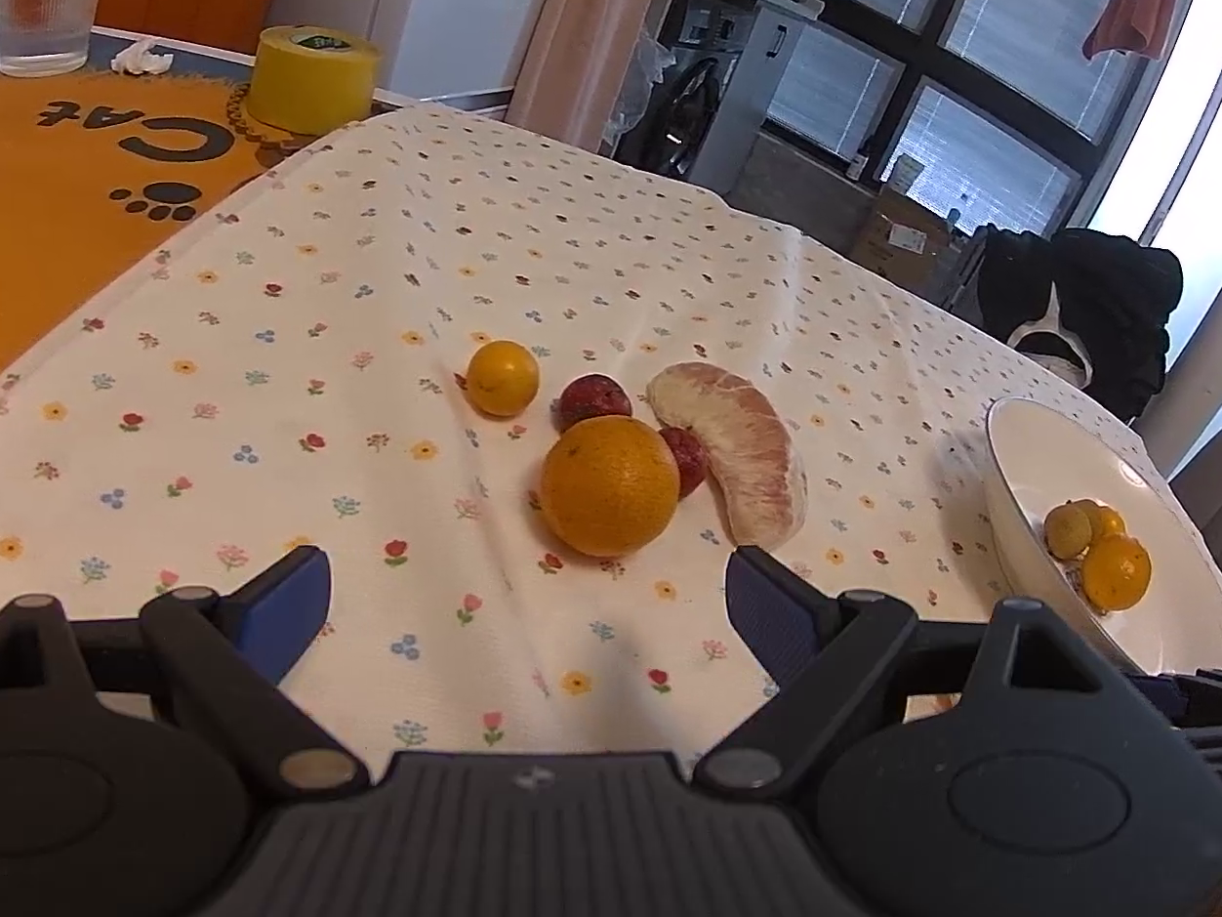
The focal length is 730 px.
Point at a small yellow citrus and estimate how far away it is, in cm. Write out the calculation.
Pixel: (503, 372)
Opposite edges: (502, 341), (502, 417)
Span in pixels = 417 - 341 = 76 px
Physical span: about 2.6 cm
Distance from the camera = focal length * physical span / span in pixels = 730 * 2.6 / 76 = 25.0 cm
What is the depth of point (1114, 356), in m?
0.96
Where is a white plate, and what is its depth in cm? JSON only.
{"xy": [1051, 461], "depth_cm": 33.2}
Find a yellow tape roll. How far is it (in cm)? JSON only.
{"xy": [313, 77], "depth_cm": 38.4}
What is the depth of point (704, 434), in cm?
26.6
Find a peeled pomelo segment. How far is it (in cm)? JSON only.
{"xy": [753, 456], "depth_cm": 25.5}
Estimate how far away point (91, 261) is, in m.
0.25
